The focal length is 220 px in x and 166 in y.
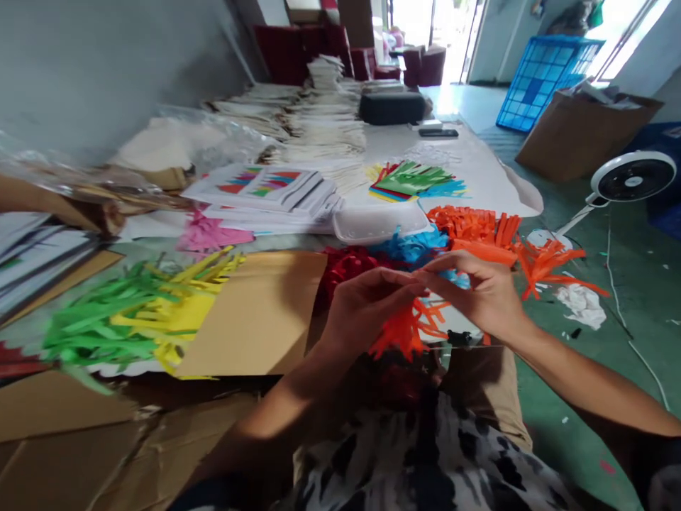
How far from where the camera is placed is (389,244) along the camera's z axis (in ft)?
1.468

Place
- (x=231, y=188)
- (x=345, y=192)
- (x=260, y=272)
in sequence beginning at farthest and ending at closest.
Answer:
(x=345, y=192) > (x=231, y=188) > (x=260, y=272)

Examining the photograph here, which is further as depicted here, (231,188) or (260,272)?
(231,188)

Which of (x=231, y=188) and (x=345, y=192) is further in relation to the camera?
(x=345, y=192)

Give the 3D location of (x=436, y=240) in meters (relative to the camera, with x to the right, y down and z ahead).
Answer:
(0.195, -0.040, 0.428)

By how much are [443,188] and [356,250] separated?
0.378 m

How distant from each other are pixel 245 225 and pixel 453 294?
1.711 feet

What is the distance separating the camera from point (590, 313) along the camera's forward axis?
28.8cm

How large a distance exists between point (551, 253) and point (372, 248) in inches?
13.98

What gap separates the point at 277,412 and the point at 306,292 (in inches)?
8.23

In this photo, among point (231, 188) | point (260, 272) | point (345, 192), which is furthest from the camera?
point (345, 192)

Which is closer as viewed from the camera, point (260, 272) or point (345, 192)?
point (260, 272)

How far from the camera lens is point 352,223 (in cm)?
50.6

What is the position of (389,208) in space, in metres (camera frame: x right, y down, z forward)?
(0.116, -0.149, 0.520)

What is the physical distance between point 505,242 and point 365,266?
0.328 metres

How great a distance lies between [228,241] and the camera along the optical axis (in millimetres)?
592

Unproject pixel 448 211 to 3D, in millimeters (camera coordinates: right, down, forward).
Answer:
(269, -150, 518)

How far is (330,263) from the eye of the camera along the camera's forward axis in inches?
18.00

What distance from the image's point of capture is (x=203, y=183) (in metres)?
0.579

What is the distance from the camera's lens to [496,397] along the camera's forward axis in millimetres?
398

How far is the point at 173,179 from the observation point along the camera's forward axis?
30.15 inches

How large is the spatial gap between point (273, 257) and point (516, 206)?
24.38 inches

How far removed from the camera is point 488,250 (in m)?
0.364
